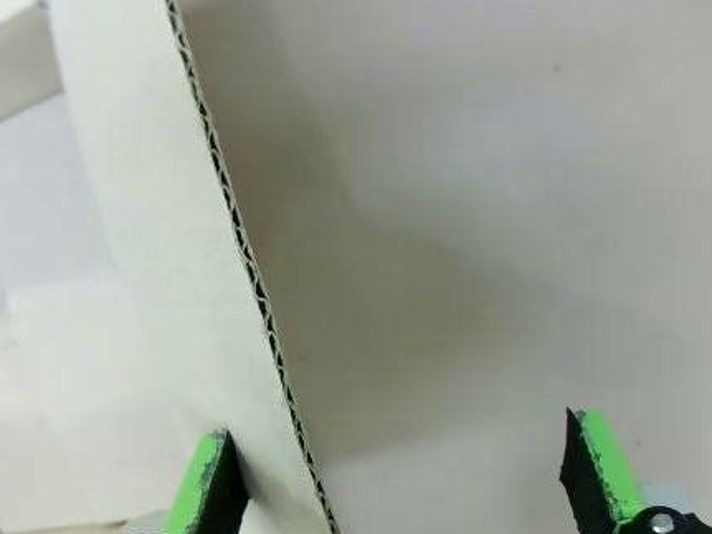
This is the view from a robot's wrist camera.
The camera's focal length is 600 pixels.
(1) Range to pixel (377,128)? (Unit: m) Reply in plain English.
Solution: The picture puts pixel (377,128) at a depth of 0.291 m.
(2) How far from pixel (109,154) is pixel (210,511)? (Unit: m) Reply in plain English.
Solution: The distance from pixel (210,511) to pixel (109,154) is 0.090 m.
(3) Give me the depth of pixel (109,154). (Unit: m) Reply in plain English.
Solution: The distance between the lens and pixel (109,154) is 0.143 m.
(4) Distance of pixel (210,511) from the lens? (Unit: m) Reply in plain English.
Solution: The distance between the camera and pixel (210,511) comes out to 0.119 m.
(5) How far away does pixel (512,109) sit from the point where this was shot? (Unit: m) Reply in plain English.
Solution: Seen from the camera, pixel (512,109) lies at a depth of 0.285 m.
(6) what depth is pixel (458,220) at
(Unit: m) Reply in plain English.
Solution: The camera is separated from pixel (458,220) by 0.295 m.
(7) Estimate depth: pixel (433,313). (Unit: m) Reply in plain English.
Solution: As far as I can tell, pixel (433,313) is 0.302 m from the camera.
